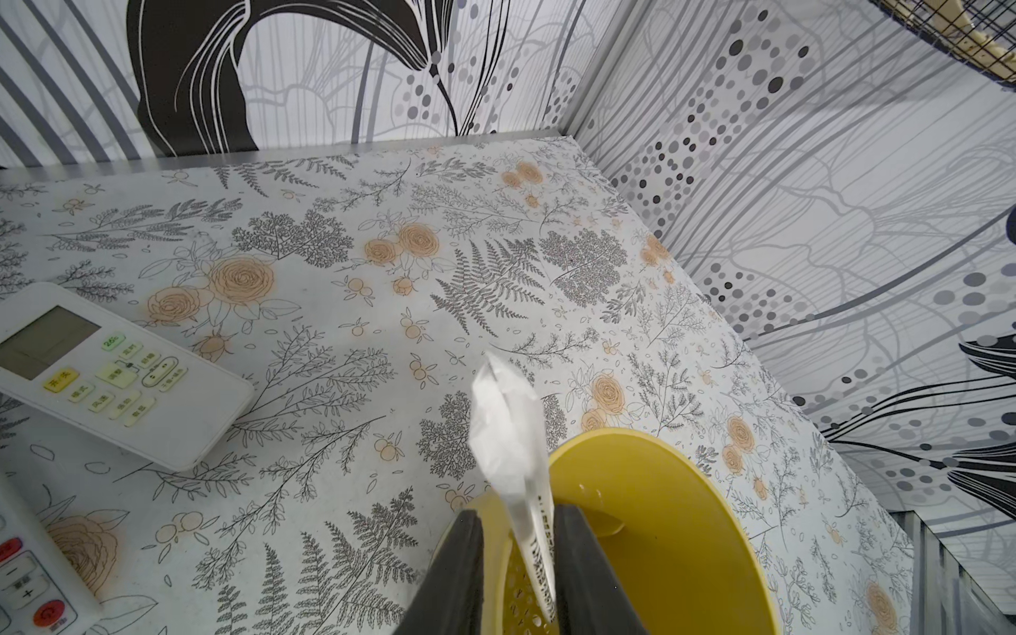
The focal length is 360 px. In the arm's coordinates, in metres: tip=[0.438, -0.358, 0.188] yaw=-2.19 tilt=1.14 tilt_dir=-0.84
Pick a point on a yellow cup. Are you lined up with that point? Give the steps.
Yellow cup: pixel (679, 552)
Going straight down, the gripper lands at: (398, 564)
Gap right in the picture ≈ 0.111 m
Gap up in the picture ≈ 0.001 m
Picture right, in the arm's axes = (cos(yaw), sin(yaw)) = (cos(-2.19), sin(-2.19)) = (-0.580, -0.814)
Picture up, in the arm's axes = (-sin(yaw), cos(yaw)) = (0.814, -0.580)
Move = gap right × picture right + gap up × picture up = 0.111 × (-0.580, -0.814) + 0.001 × (0.814, -0.580) = (-0.064, -0.091) m
Goal = tip + move = (0.438, -0.358) + (-0.064, -0.091) = (0.374, -0.449) m
Length of the move = √((-0.064)² + (-0.091)²) = 0.111 m
Lined up (within 0.02 m)? 0.111 ≥ 0.02, so no
